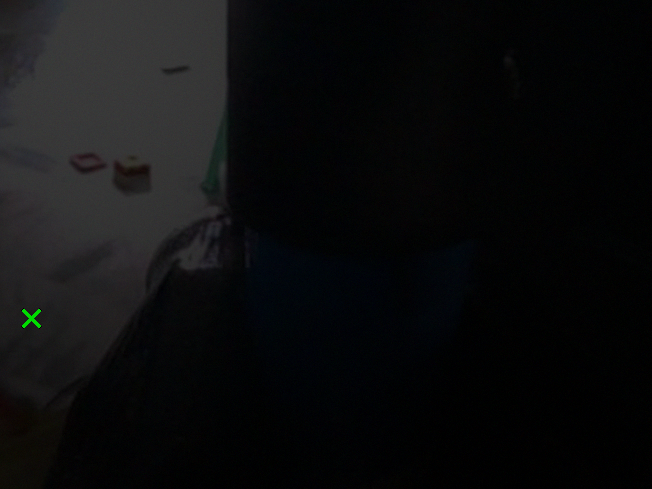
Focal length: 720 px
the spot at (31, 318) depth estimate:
1200 mm
